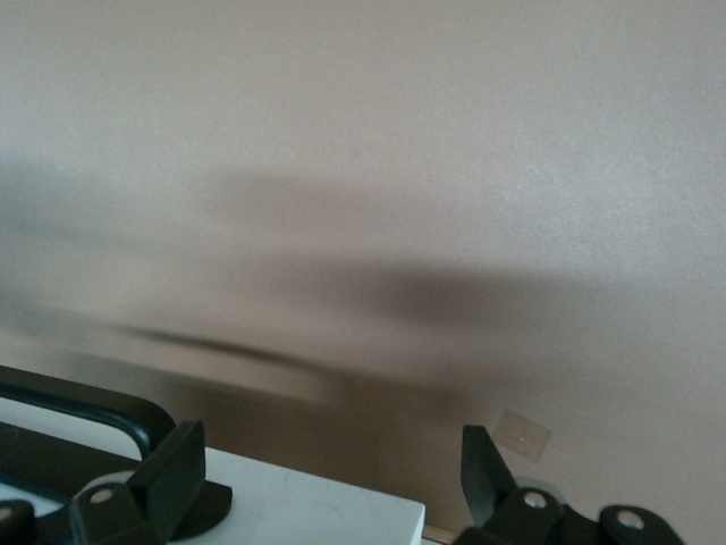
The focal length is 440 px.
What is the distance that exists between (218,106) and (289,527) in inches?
10.44

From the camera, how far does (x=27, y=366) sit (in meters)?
0.388

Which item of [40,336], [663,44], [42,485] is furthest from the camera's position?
[40,336]

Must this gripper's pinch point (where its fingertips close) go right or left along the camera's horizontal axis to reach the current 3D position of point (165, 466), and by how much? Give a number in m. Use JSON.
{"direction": "left", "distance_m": 0.045}

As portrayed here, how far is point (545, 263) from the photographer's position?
0.806 ft

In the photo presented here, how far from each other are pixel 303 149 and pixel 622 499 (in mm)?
280

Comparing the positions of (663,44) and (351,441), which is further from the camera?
(351,441)

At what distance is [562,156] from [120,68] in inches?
12.56

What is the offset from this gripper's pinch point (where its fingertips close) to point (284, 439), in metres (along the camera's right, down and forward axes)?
(-0.047, 0.058, 0.146)

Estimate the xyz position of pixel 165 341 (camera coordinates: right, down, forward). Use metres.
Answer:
(-0.155, 0.051, 0.336)

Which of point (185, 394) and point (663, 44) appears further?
point (185, 394)

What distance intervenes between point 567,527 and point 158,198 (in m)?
0.325

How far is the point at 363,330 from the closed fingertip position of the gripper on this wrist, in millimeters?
122

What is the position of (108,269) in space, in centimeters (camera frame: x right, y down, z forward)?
(-20.6, -0.4, 34.9)

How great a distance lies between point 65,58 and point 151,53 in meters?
0.086

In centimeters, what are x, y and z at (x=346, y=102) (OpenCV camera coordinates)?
(-1.2, -10.7, 27.4)

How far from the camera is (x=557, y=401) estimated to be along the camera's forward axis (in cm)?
25.0

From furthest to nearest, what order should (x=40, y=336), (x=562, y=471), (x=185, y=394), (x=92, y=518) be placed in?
1. (x=40, y=336)
2. (x=185, y=394)
3. (x=562, y=471)
4. (x=92, y=518)

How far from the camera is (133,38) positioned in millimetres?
323

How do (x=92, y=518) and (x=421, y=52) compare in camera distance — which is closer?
(x=92, y=518)

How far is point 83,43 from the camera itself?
0.338 metres

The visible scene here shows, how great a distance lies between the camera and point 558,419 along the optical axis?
9.85 inches

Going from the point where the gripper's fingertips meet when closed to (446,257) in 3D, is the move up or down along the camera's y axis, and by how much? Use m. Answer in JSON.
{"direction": "up", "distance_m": 0.070}

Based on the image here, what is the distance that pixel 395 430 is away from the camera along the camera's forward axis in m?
0.282

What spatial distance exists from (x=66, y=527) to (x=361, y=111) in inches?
9.59

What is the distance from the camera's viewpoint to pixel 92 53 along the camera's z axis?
1.103 ft

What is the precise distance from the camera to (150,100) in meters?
0.323
